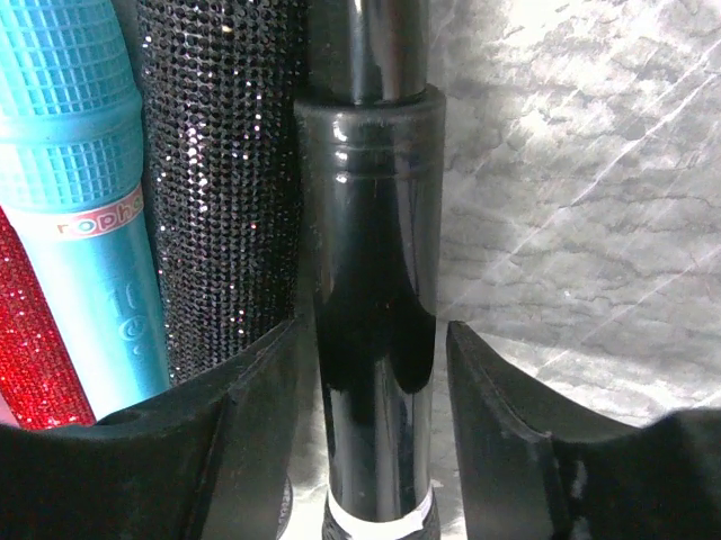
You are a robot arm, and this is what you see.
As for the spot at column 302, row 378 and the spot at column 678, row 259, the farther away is the spot at column 302, row 378.
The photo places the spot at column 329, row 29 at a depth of 4 in.
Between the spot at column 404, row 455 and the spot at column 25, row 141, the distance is 5 in.
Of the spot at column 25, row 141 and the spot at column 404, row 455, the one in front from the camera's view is the spot at column 25, row 141.
